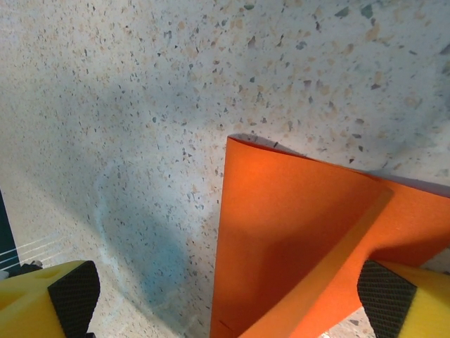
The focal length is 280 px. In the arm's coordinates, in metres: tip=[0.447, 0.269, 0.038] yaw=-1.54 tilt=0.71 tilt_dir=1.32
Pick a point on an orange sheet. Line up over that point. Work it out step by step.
Orange sheet: at (304, 221)
Where the gripper would land: (273, 241)
Gap right in the image ≈ 0.012 m
Gap up in the image ≈ 0.013 m
Image right, in the arm's axes = (cos(yaw), sin(yaw)) = (cos(-1.54), sin(-1.54)) = (0.031, -1.000)
Image up, in the arm's axes = (-sin(yaw), cos(yaw)) = (1.000, 0.031)
Move = gap right * image right + gap up * image up = 0.012 * (0.031, -1.000) + 0.013 * (1.000, 0.031) = (0.013, -0.012) m
New position = tip + move = (0.447, 0.269) + (0.013, -0.012) = (0.460, 0.257) m
Distance to move = sqrt(0.013^2 + (-0.012)^2) = 0.018 m
Lined up before the move (within 0.02 m)? 0.018 < 0.02, so yes
